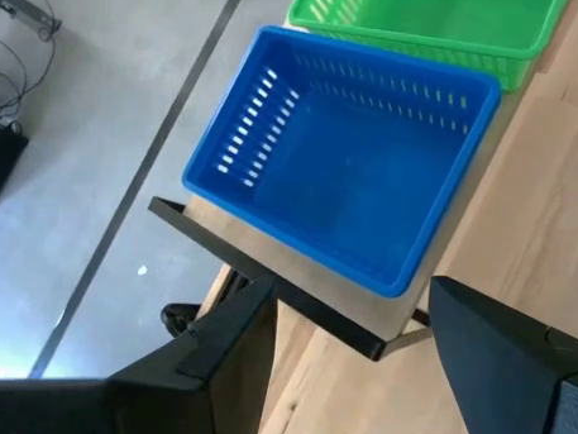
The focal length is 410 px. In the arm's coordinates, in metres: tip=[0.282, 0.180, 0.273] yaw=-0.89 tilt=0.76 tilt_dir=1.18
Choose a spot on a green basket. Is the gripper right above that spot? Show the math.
Green basket: pixel (485, 32)
Going straight down, the gripper lands at: (472, 335)
Offset right in the image ≈ 0.042 m
Offset up in the image ≈ 0.180 m
Image right, in the arm's axes = (cos(yaw), sin(yaw)) = (cos(-0.89), sin(-0.89)) = (0.629, -0.777)
Image up, in the arm's axes = (-sin(yaw), cos(yaw)) = (0.777, 0.629)
Move = offset right * image right + offset up * image up = 0.042 * (0.629, -0.777) + 0.180 * (0.777, 0.629) = (0.166, 0.081) m
New position = tip + move = (0.282, 0.180) + (0.166, 0.081) = (0.448, 0.261) m
Length of the move = sqrt(0.166^2 + 0.081^2) = 0.185 m
Lined up (within 0.02 m)? 0.185 >= 0.02, so no
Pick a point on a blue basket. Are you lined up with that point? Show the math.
Blue basket: pixel (333, 157)
Going straight down, the gripper lands at: (472, 335)
Offset right in the image ≈ -0.061 m
Offset up in the image ≈ 0.110 m
Image right, in the arm's axes = (cos(yaw), sin(yaw)) = (cos(-0.89), sin(-0.89)) = (0.629, -0.777)
Image up, in the arm's axes = (-sin(yaw), cos(yaw)) = (0.777, 0.629)
Move = offset right * image right + offset up * image up = -0.061 * (0.629, -0.777) + 0.110 * (0.777, 0.629) = (0.047, 0.117) m
New position = tip + move = (0.282, 0.180) + (0.047, 0.117) = (0.329, 0.297) m
Length of the move = sqrt(0.047^2 + 0.117^2) = 0.126 m
Lined up (within 0.02 m)? 0.126 >= 0.02, so no
